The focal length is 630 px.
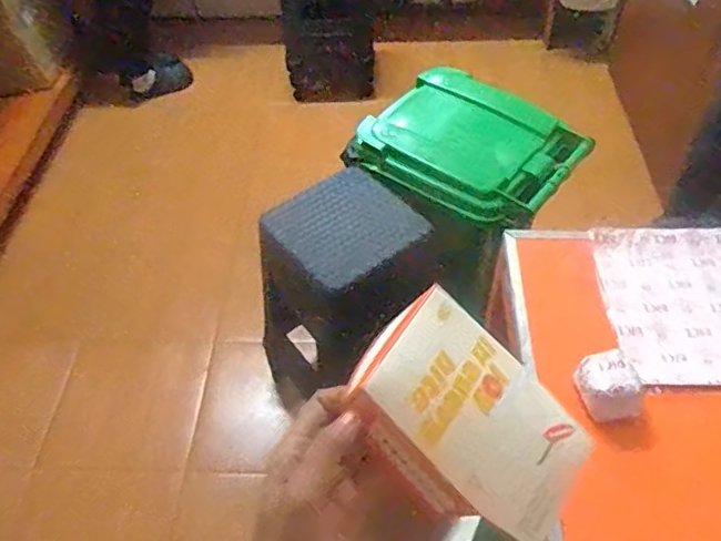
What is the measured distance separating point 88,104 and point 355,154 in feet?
4.680

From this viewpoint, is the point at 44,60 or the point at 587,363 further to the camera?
the point at 44,60

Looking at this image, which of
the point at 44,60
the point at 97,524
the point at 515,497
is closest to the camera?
the point at 515,497

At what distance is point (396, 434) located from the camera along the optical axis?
1.235 feet

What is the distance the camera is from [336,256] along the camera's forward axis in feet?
4.299

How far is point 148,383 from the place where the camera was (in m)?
1.794

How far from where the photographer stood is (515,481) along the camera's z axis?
0.396 metres

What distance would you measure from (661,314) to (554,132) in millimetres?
677

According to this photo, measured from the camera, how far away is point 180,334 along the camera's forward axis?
1.851 metres

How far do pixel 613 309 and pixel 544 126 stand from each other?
687 millimetres

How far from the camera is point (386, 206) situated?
1.332m

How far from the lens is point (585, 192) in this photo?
2.224 meters

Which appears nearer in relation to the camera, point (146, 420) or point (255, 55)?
point (146, 420)

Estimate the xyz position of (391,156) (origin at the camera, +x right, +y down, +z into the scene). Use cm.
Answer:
(6.9, -25.7, 142.4)

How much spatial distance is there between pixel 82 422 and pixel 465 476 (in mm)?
1593

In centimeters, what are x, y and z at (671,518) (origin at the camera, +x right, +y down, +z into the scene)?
(37.0, 29.5, 75.1)

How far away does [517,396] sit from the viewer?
42.0 cm

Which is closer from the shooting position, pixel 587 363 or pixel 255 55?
pixel 587 363

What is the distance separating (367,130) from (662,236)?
2.407ft

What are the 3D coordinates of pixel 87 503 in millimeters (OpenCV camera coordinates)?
(-733, 626, 1692)

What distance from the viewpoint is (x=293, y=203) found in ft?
4.423

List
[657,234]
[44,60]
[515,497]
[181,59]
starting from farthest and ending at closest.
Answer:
[181,59] > [44,60] > [657,234] > [515,497]

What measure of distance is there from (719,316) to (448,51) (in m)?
1.987
